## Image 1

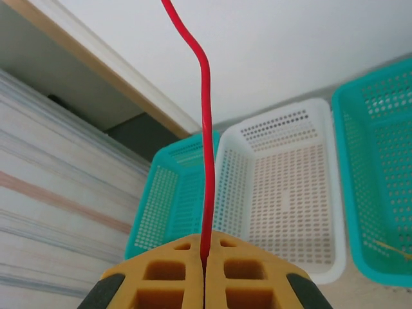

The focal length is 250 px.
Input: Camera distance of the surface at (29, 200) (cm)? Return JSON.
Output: {"answer_cm": 72.3}
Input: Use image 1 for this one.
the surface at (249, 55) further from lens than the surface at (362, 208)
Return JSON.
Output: {"answer": true}
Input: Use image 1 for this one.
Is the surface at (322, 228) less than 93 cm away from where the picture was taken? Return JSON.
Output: {"answer": true}
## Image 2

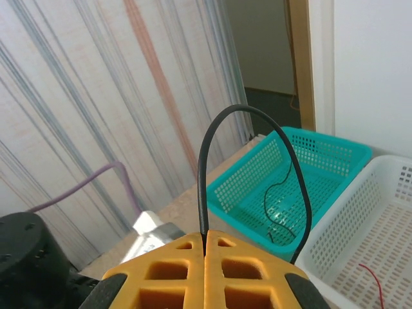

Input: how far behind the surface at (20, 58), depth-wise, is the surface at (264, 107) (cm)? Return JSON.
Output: {"answer_cm": 225.6}
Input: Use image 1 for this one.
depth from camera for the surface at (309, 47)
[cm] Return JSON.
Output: {"answer_cm": 53.7}
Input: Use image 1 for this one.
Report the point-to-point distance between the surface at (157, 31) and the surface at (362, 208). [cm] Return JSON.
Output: {"answer_cm": 54.1}
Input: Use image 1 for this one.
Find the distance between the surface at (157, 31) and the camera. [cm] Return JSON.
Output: {"answer_cm": 58.0}
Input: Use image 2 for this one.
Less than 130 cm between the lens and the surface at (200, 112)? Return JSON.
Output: {"answer": true}
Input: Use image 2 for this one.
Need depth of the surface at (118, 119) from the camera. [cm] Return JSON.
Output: {"answer_cm": 68.7}
